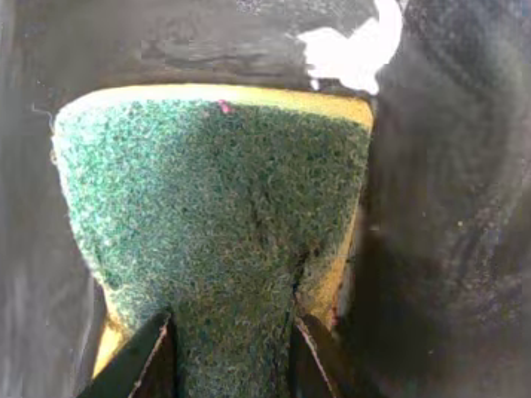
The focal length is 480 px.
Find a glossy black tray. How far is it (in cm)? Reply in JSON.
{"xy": [506, 268], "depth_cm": 10.3}
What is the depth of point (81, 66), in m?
0.111
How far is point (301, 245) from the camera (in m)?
0.094
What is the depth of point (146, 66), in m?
0.109
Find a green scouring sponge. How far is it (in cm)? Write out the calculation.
Position in the image: (213, 195)
Edges: (79, 246), (344, 270)
Size in the image = sqrt((344 - 79)**2 + (270 - 246)**2) = 266 px
True size ~ 5.5 cm
Distance from the camera = focal length * true size / size in the image = 480 * 5.5 / 266 = 9.9 cm
